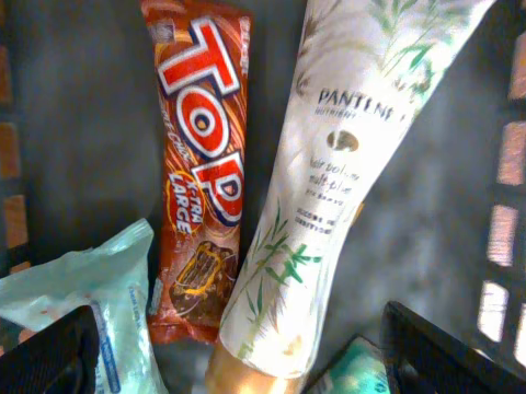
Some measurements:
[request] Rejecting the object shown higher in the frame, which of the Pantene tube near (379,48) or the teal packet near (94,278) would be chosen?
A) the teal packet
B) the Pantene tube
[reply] A)
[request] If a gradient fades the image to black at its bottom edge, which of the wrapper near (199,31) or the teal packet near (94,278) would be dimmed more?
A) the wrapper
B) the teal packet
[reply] B)
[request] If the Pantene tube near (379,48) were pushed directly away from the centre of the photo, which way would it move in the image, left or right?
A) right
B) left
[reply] A)
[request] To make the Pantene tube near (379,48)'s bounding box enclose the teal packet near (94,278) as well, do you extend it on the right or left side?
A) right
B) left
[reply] B)
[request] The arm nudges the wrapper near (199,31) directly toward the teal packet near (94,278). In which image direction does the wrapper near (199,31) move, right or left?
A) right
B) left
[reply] B)
